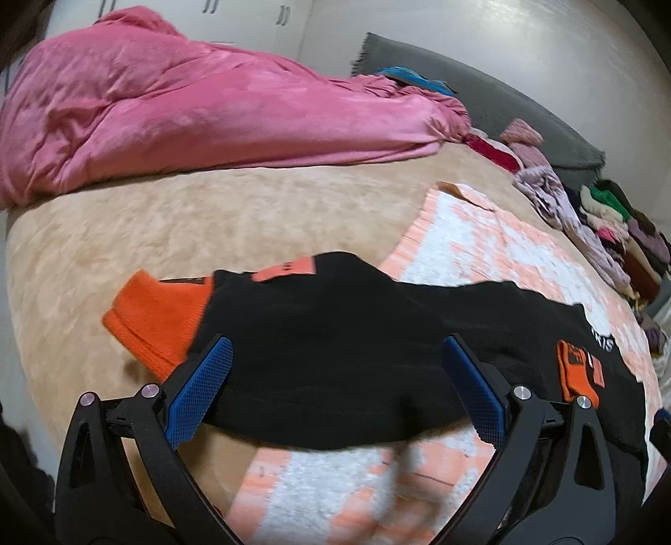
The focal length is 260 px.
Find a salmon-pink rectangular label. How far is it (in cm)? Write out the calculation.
Pixel: (304, 266)
Edge pixels: (253, 273), (315, 264)
Size in pixels = sqrt((315 - 253)^2 + (273 - 264)^2) = 63 px
Actual size: about 4.2 cm
Depth = focal length * actual size / size in pixels = 260 * 4.2 / 63 = 17.3 cm
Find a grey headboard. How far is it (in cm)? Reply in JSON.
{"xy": [492, 103], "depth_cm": 133.8}
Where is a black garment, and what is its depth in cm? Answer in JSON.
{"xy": [336, 360], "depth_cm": 14.3}
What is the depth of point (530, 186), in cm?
81.0
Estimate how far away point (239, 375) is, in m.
0.11
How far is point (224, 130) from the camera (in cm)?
28.7
